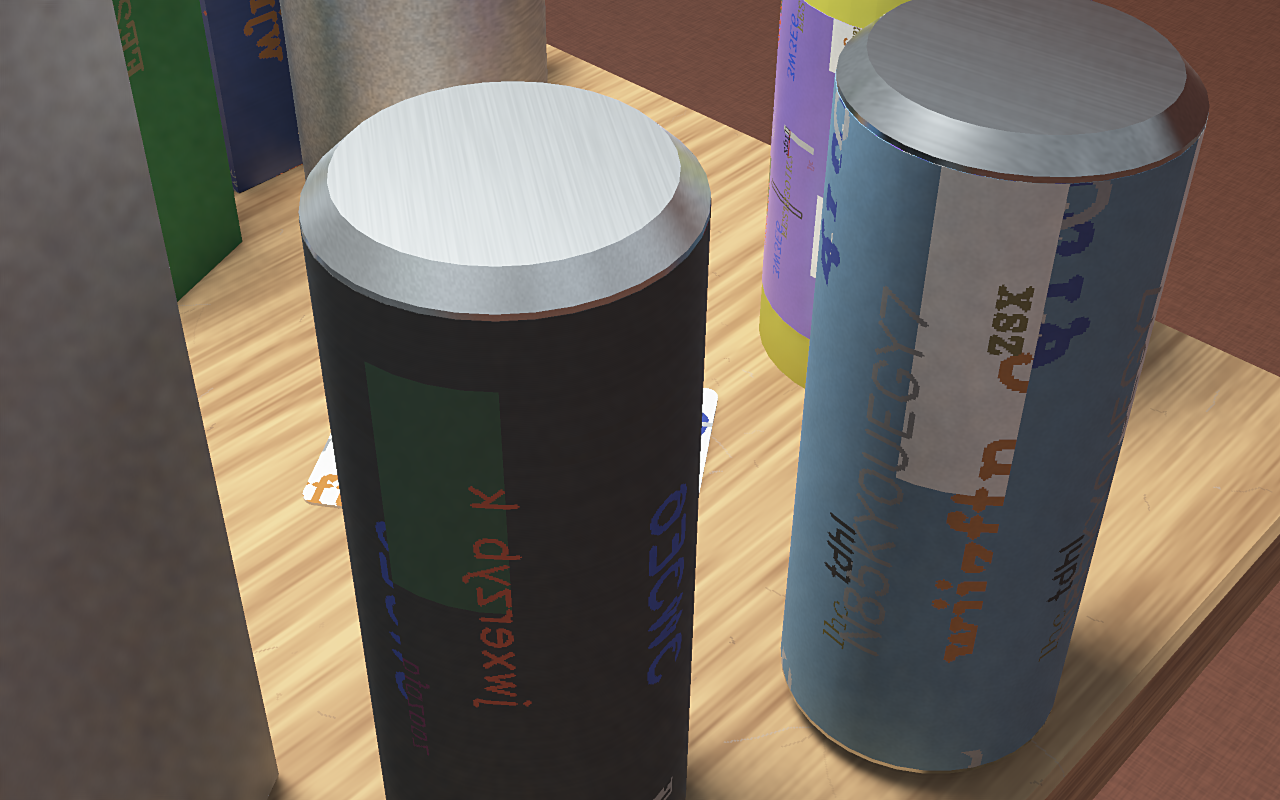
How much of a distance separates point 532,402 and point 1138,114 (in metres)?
0.09

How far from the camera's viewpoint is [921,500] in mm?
251

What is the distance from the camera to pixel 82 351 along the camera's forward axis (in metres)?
0.20

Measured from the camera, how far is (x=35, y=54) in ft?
0.60

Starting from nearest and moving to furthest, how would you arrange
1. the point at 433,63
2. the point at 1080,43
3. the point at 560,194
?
the point at 560,194, the point at 1080,43, the point at 433,63

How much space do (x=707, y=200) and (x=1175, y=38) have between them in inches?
74.66

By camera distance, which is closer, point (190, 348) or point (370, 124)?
point (370, 124)

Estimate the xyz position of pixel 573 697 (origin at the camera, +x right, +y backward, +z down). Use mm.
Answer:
(-10, -232, 43)

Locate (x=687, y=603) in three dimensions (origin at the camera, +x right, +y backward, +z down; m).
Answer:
(0.007, -0.243, 0.031)

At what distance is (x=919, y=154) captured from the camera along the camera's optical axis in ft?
0.71

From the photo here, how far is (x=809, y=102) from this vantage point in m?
0.34

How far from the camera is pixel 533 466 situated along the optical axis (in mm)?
203

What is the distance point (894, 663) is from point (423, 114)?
4.97 inches

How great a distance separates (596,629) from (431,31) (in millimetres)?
207

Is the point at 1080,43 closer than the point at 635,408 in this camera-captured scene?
No

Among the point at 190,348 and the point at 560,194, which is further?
the point at 190,348

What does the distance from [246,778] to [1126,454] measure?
0.677 feet

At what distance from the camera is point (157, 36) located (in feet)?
1.22

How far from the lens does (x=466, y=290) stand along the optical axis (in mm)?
188

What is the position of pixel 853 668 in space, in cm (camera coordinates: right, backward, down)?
(3.8, -28.2, 4.7)

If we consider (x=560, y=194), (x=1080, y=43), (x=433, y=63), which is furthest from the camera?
(x=433, y=63)

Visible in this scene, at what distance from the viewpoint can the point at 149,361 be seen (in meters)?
0.22

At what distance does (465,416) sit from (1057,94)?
9.3 centimetres
